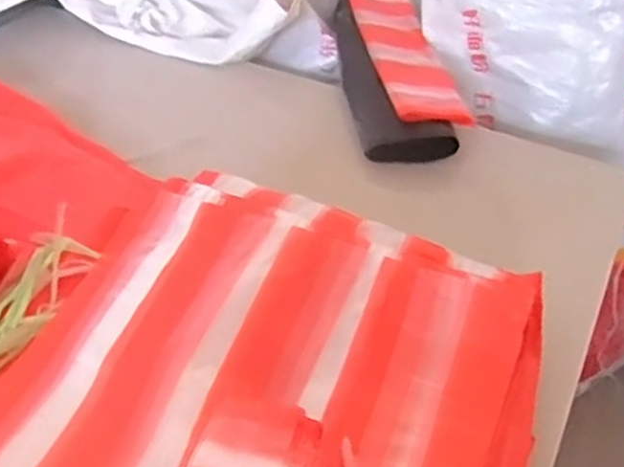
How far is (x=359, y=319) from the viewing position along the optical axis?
52.5 centimetres

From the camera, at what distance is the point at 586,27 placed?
78.5 cm

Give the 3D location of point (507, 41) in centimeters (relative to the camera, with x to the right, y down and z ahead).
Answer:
(21.4, -21.0, 81.8)

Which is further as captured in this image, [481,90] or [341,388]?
[481,90]

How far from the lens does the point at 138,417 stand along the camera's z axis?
487mm

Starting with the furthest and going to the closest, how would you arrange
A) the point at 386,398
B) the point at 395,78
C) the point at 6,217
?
the point at 395,78 > the point at 6,217 > the point at 386,398

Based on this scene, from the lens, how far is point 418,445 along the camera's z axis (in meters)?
0.477

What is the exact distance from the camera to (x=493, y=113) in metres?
0.855

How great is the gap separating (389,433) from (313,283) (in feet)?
0.372

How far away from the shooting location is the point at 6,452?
0.482m

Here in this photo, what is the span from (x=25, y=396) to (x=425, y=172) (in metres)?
0.439

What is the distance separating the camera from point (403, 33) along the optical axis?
2.841 feet

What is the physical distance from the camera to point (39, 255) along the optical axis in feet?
1.939

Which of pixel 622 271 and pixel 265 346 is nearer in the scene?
pixel 265 346

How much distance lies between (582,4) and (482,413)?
0.489 m

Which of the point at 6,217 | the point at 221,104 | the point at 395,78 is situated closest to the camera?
the point at 6,217

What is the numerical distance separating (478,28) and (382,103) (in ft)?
0.488

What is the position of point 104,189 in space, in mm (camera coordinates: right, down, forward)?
(-188, -41, 696)

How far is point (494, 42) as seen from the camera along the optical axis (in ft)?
2.695

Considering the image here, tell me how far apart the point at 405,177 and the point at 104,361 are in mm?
380

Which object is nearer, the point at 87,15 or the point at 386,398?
the point at 386,398

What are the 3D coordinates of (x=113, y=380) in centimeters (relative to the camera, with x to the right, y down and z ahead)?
(-13.0, 9.6, 50.5)

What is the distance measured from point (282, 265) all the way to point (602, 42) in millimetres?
470
